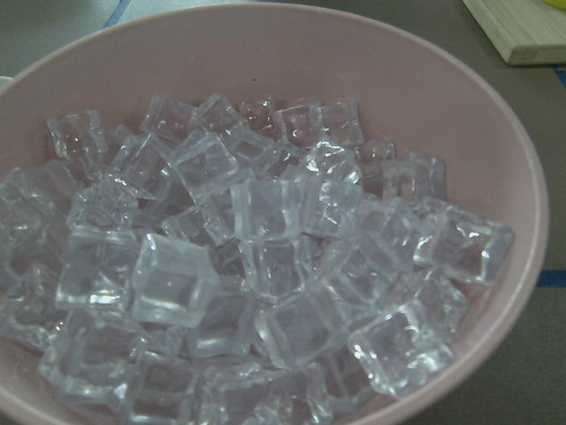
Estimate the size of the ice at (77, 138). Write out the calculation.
Real size ≈ 1.9 cm
Opposite edges: (72, 113), (81, 155)
Apparent size = √((81 - 72)² + (155 - 113)²) = 43 px
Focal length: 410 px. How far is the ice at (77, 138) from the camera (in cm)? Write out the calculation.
Distance from the camera = focal length · real size / apparent size = 410 · 1.9 / 43 = 18.1 cm
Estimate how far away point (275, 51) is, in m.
0.205
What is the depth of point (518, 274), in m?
0.111
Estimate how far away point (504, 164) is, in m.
0.142
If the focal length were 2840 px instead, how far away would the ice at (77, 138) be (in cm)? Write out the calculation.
Distance from the camera = focal length · real size / apparent size = 2840 · 1.9 / 43 = 125.5 cm
